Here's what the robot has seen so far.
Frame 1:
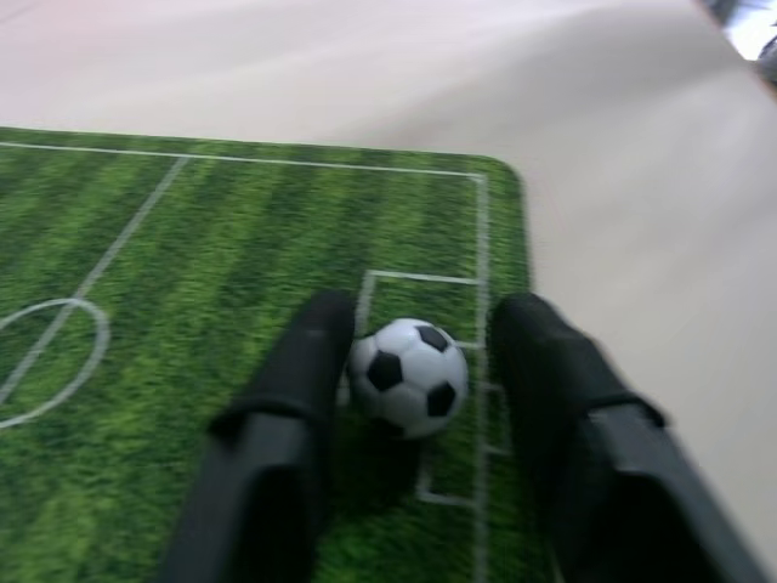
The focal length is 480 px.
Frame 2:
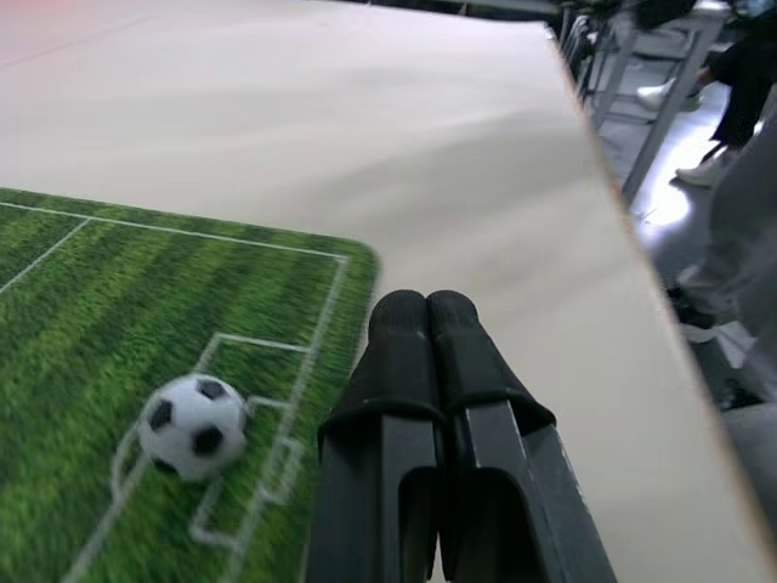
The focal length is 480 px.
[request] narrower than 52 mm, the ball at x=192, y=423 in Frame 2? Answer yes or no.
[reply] Yes.
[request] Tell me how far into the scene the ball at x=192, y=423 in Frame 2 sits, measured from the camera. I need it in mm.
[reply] 107 mm.
